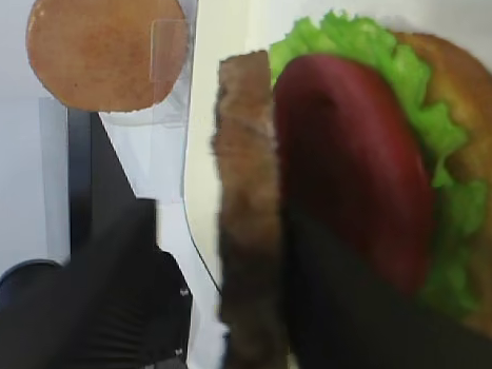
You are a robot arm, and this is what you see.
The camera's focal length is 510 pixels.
Input: What depth would a depth sensor at the camera report for the patty at pixel (249, 232) (centimetres)? Format: JSON
Output: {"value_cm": 10.3}
Input: How far across, left or right, is the tomato slice at pixel (354, 169) from the jaws (centimetres)? Format: JSON Count right as positive.
Output: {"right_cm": 3.4}
Input: Along the approach direction, how far must the gripper still advance to reach the tomato slice at pixel (354, 169) (centimetres)? Format: JSON
Output: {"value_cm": 1.6}
